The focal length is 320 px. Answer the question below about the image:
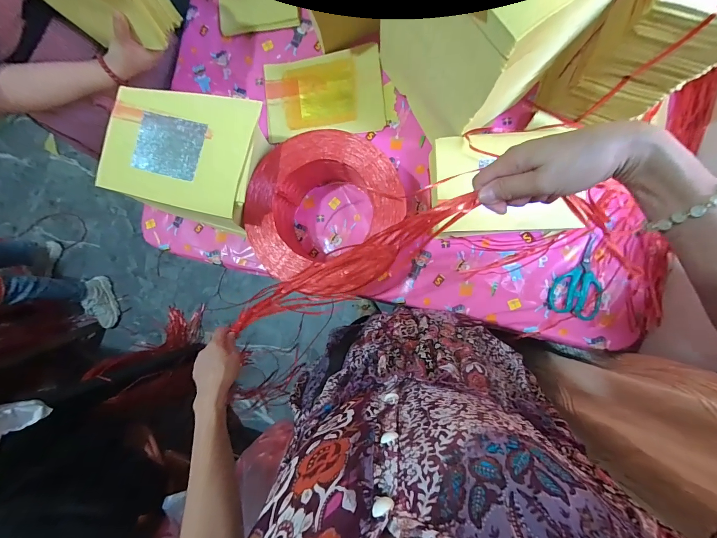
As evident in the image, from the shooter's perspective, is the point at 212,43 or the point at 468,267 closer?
the point at 468,267

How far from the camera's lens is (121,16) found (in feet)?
1.566

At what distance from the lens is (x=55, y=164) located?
1.476 m

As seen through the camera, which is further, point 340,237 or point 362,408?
point 340,237

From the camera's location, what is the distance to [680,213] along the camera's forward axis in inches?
9.55

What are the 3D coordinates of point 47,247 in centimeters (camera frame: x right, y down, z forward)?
(-139.0, -9.8, 143.0)

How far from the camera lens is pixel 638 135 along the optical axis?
9.27 inches

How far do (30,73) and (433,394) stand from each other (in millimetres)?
784

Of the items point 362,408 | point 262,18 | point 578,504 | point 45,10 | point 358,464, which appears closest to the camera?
point 578,504

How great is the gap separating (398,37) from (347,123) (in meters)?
0.171

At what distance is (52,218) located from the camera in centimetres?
148.5

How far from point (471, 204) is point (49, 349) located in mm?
1673

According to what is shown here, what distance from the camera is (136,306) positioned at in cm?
145.8

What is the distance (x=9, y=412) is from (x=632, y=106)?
1309 millimetres

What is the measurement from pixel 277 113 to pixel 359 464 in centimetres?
63.4

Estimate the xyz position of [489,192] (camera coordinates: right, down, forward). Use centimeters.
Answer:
(12.7, -7.4, 30.9)

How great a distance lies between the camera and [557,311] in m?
0.580

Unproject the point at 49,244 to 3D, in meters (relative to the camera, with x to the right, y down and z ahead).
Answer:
(-1.376, -0.110, 1.425)

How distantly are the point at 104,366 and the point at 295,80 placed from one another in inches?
40.38

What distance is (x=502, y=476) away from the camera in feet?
0.579

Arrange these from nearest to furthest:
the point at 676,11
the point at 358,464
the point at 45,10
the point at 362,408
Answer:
1. the point at 358,464
2. the point at 362,408
3. the point at 676,11
4. the point at 45,10

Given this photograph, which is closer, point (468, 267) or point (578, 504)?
point (578, 504)

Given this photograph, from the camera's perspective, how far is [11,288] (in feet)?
3.751
